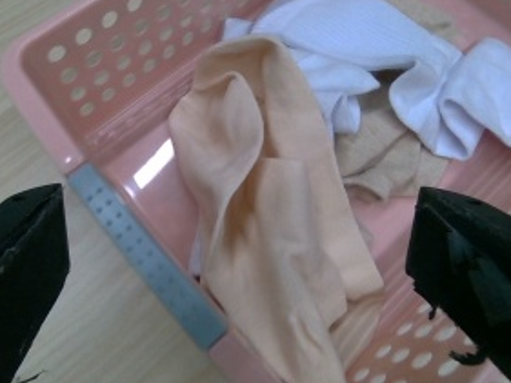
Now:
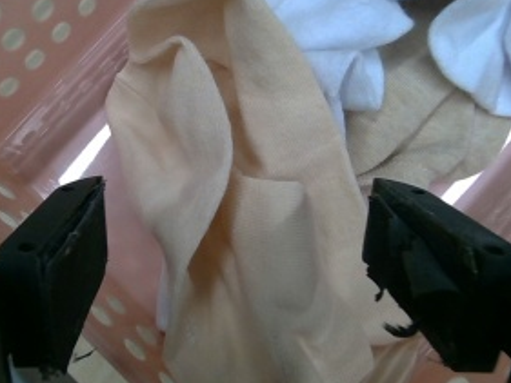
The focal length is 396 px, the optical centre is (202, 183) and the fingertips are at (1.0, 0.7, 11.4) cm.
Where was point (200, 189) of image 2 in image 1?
[240, 158]
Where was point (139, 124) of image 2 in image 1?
[192, 131]
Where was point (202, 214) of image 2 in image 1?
[241, 170]
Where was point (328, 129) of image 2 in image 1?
[323, 137]
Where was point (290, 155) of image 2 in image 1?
[297, 151]
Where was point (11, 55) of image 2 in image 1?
[118, 73]
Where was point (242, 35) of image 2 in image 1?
[274, 73]
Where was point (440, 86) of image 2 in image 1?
[398, 127]
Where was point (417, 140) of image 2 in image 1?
[382, 162]
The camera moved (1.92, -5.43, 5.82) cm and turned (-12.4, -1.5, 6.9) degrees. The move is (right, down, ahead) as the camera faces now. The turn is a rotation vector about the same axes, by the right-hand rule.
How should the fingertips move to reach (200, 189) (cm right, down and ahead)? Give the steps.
Same point in image 1: (240, 158)
Lens distortion: small
Corrected for the turn = (240, 158) rotated by (12.4, 1.5, -6.9) degrees = (243, 64)
Disparity in y = 64 − 189 = -125 px
Pixels from centre = 64 − 183 = -119 px
Depth = (focal length × move down − pixels from centre × move ahead) / disparity = (396 × (-5.43) − (-119) × 5.82) / (-125) = (-2150.28 − (-692.58)) / (-125) = -1457.7 / (-125) = 11.7 cm
Right of the camera = (x − centre x) × depth / focal length = (200 − 202) × 11.7 / 396 = -0.1 cm
Down from the camera = (y − centre y) × depth / focal length = (189 − 183) × 11.7 / 396 = 0.2 cm
From the fingertips = (right, down, depth) − fingertips = (-0.1, 0.2, 11.7) − (1.0, 0.7, 11.4) = (-1.1, -0.5, 0.3) cm
Between the fingers? maybe
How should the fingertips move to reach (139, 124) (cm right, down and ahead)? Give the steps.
Same point in image 1: (192, 131)
Lens distortion: small
Corrected for the turn = (192, 131) rotated by (12.4, 1.5, -6.9) degrees = (190, 41)
Disparity in y = 41 − 124 = -83 px
Pixels from centre = 41 − 183 = -142 px
Depth = (focal length × move down − pixels from centre × move ahead) / disparity = (396 × (-5.43) − (-142) × 5.82) / (-83) = (-2150.28 − (-826.44)) / (-83) = -1323.84 / (-83) = 15.9 cm
Right of the camera = (x − centre x) × depth / focal length = (139 − 202) × 15.9 / 396 = -2.5 cm
Down from the camera = (y − centre y) × depth / focal length = (124 − 183) × 15.9 / 396 = -2.4 cm
From the fingertips = (right, down, depth) − fingertips = (-2.5, -2.4, 15.9) − (1.0, 0.7, 11.4) = (-3.5, -3.1, 4.5) cm
Between the fingers? no
